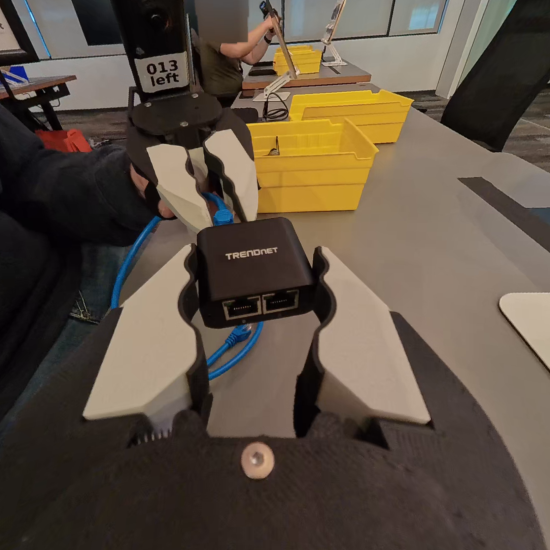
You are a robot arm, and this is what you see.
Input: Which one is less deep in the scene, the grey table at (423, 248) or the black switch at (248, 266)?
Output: The black switch sits closer.
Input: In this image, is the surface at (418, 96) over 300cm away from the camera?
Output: yes
